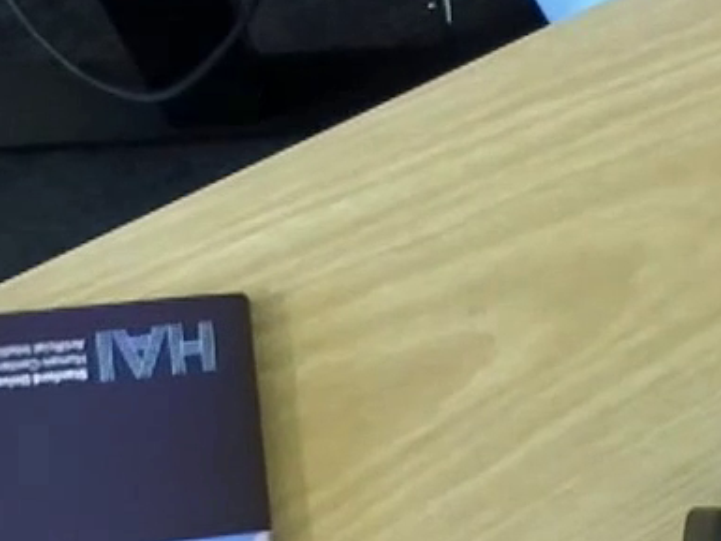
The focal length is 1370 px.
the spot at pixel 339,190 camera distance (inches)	20
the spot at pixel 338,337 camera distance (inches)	19
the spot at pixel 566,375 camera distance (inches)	19
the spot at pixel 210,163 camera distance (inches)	53
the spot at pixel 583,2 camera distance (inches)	45
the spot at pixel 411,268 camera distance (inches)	19
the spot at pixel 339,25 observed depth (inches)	52
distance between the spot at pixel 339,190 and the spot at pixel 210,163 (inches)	34
